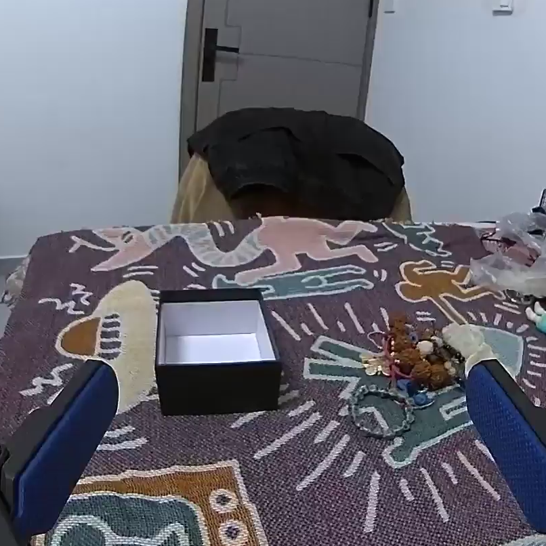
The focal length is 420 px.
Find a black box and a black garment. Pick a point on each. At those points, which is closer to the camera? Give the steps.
Black box: pixel (235, 339), depth ≈ 43.3 cm
Black garment: pixel (340, 169), depth ≈ 90.4 cm
Compare the depths: 43.3 < 90.4
Closer to the camera: black box
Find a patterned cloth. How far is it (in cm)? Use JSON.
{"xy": [208, 532], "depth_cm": 23.2}
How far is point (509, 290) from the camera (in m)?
0.59
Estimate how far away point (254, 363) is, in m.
0.32
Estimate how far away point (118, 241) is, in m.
0.60
